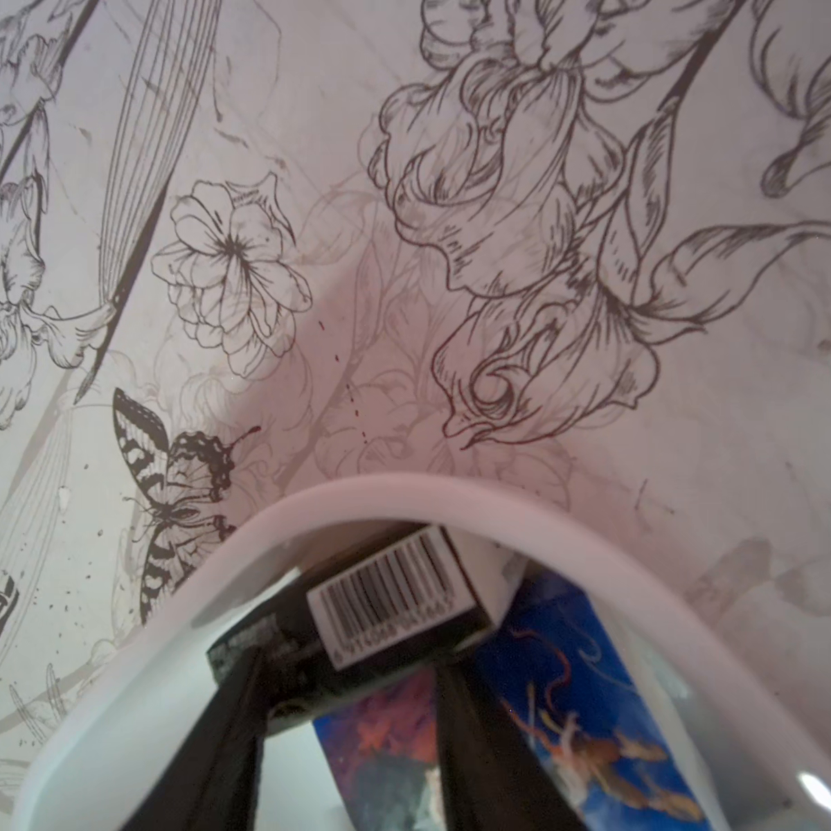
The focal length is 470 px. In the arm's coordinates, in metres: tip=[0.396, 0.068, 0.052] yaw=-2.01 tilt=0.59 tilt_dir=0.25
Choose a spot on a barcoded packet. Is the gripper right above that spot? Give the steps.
Barcoded packet: at (390, 597)
Spot straight below the gripper: (355, 672)
Error right in the image ≈ 0.008 m
Error up in the image ≈ 0.017 m
Image right, in the arm's axes = (cos(yaw), sin(yaw)) = (cos(-2.01), sin(-2.01)) = (-0.425, -0.905)
Image up, in the arm's axes = (-sin(yaw), cos(yaw)) = (0.905, -0.425)
Move = error right · image right + error up · image up = 0.008 · (-0.425, -0.905) + 0.017 · (0.905, -0.425) = (0.012, -0.014) m
Goal = tip + move = (0.396, 0.068) + (0.012, -0.014) = (0.408, 0.054) m
Distance to move = √(0.012² + (-0.014)²) = 0.018 m
Lined up (within 0.02 m)? 0.018 < 0.02, so yes
